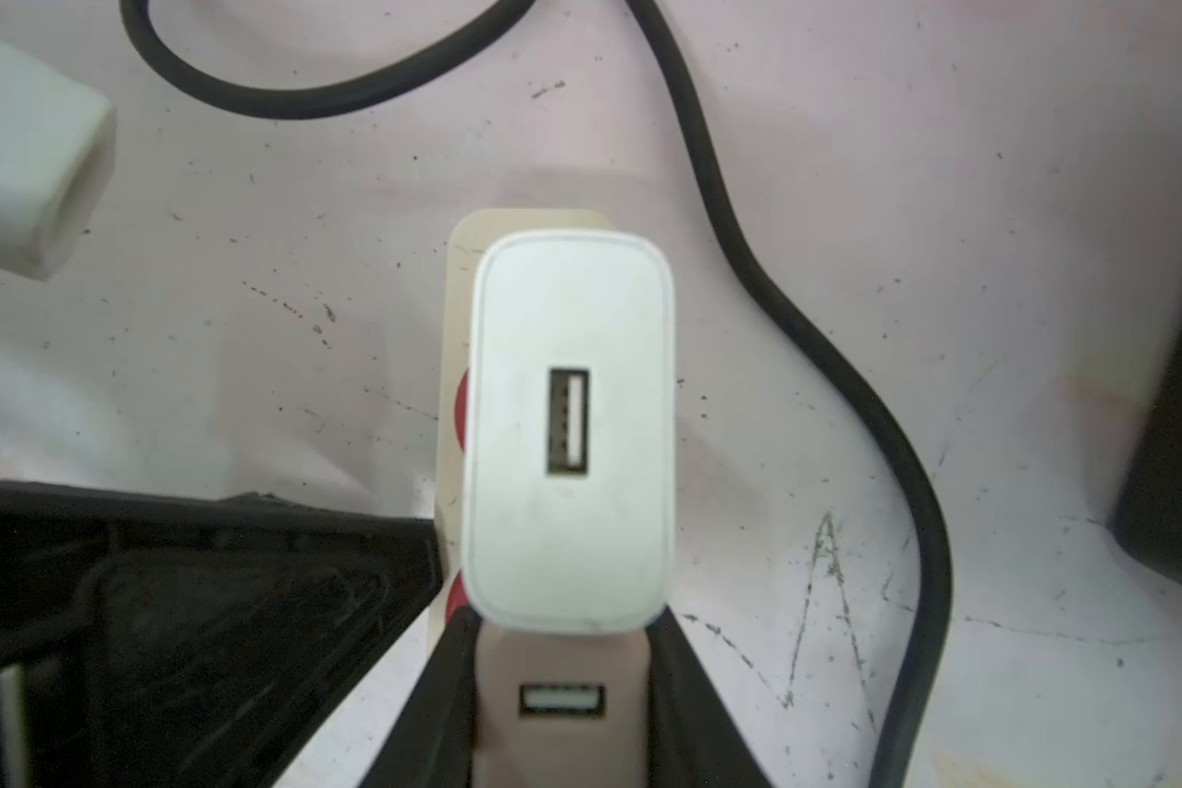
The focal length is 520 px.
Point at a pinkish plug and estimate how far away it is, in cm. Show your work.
Pixel: (561, 665)
Edge pixels: (476, 715), (646, 719)
Span in the image = √((646 − 476)² + (719 − 715)²) = 170 px
Actual span ≈ 2.4 cm
Depth = focal length × actual span ÷ span in the image = 520 × 2.4 ÷ 170 = 7.3 cm
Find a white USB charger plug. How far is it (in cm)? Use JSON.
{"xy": [569, 429], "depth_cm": 6.7}
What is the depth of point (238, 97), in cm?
13.5
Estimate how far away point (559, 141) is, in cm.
16.2
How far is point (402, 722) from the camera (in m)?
0.067
